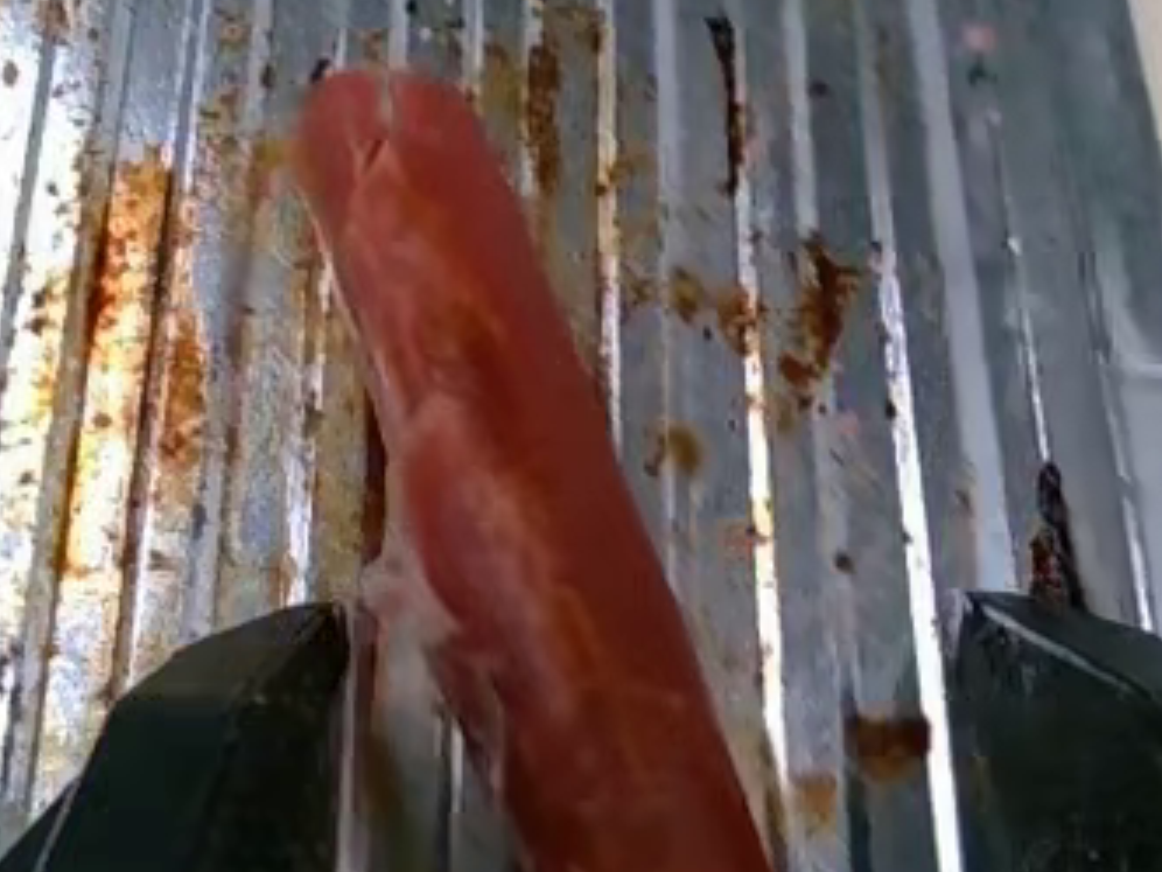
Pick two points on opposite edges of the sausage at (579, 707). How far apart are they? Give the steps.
Physical span ~ 1.7 cm
Edges: (470, 740), (698, 673)
Span in pixels = sqrt((698 - 470)**2 + (740 - 673)**2) = 238 px
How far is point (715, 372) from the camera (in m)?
0.121
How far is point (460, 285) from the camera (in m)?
0.109
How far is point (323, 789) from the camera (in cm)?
10.2
